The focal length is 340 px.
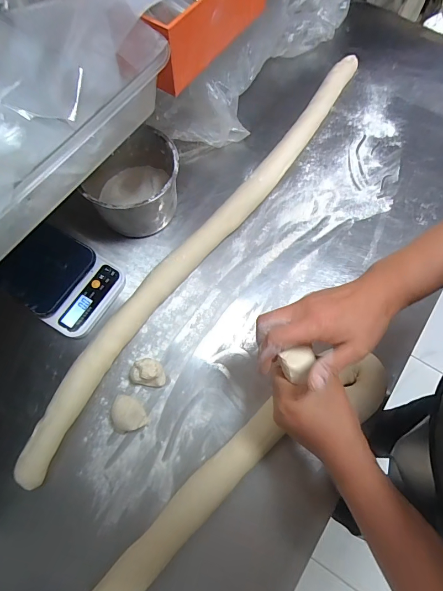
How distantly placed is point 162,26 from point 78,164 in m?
0.152

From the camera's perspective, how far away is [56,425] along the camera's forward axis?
1.460 feet

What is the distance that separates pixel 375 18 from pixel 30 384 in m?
1.104

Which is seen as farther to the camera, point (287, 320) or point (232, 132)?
point (232, 132)

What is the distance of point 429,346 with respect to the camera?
1.331 meters

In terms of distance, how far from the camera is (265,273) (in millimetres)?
573

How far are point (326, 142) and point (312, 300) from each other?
1.555 ft

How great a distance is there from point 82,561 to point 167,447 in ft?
0.525

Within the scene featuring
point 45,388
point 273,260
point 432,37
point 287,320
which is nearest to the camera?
point 287,320

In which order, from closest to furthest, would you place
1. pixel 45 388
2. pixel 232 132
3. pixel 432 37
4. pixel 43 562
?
1. pixel 43 562
2. pixel 45 388
3. pixel 232 132
4. pixel 432 37

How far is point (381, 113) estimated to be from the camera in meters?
0.706

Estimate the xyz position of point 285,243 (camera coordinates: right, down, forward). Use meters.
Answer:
(0.113, -0.091, 0.591)

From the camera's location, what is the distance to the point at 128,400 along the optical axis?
464 millimetres

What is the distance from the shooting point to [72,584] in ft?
1.330

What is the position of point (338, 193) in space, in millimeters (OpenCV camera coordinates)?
(218, -190, 627)

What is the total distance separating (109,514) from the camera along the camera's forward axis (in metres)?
0.440

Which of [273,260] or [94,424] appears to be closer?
[94,424]

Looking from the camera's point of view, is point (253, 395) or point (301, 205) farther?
point (301, 205)

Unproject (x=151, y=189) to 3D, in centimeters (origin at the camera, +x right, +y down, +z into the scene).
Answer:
(-12.7, -19.3, 61.2)

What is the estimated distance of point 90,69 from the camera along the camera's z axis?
0.334m

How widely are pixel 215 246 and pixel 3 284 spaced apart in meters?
0.339

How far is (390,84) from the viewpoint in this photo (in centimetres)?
73.6

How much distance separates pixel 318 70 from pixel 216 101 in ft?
1.187
